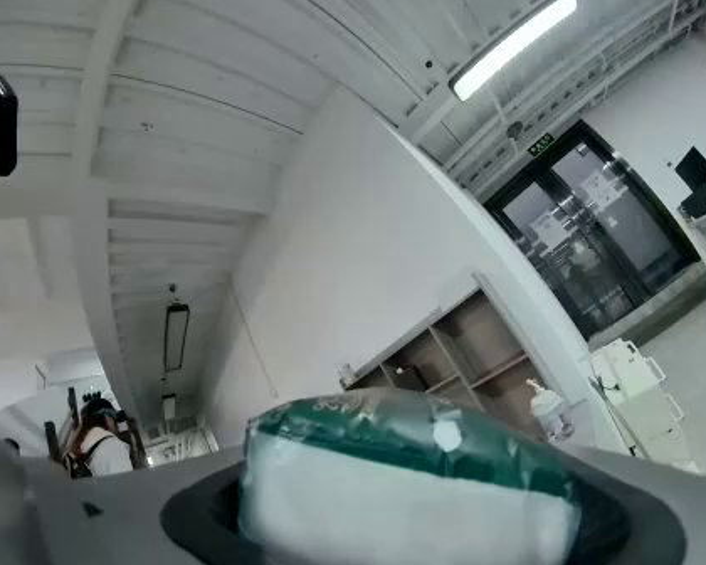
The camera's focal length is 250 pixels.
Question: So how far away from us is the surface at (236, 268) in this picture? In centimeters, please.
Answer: about 248.3 centimeters

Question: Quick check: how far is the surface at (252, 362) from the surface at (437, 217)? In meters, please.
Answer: about 2.072 meters

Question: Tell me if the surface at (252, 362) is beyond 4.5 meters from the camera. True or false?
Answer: false

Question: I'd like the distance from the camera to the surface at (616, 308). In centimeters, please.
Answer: about 210.6 centimeters

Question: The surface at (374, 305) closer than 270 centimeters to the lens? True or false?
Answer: true

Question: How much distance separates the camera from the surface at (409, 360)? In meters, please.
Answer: about 1.120 meters

